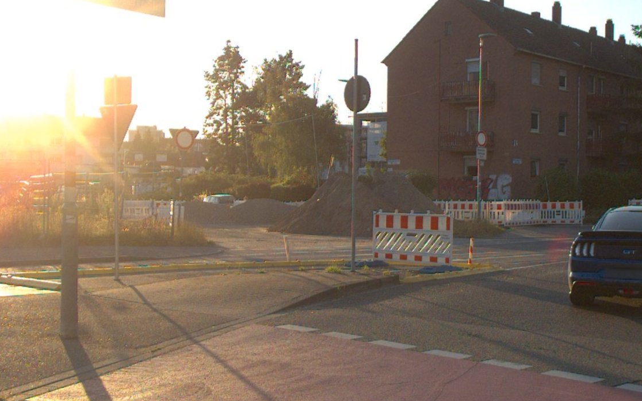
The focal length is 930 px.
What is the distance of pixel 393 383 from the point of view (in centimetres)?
759

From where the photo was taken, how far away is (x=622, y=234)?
11.4 metres

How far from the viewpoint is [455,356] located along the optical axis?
8.91m

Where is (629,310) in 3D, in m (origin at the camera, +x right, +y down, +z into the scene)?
(3.89, 1.33, 11.50)

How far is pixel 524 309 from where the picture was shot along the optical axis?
12.1 meters

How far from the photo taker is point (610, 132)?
62.4m

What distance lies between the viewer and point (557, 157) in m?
57.1

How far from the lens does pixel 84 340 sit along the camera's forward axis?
31.4ft

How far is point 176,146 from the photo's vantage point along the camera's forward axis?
25870 millimetres

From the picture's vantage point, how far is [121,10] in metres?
9.95

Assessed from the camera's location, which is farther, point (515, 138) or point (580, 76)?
point (580, 76)

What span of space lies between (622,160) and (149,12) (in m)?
58.4

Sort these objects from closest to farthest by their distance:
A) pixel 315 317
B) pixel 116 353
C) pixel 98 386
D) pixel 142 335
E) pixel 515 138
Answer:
1. pixel 98 386
2. pixel 116 353
3. pixel 142 335
4. pixel 315 317
5. pixel 515 138

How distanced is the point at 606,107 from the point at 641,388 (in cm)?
5482

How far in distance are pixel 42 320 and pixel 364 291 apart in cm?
494

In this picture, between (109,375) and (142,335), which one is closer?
(109,375)

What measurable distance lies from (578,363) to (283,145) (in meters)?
72.3

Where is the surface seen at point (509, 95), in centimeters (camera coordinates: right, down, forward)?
(1097, -584, 5334)

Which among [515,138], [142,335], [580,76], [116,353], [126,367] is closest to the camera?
[126,367]

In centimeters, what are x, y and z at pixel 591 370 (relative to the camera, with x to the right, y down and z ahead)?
(240, 145, 812)

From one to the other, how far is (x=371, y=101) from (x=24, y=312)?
6.58 meters

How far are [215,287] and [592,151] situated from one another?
50135 millimetres
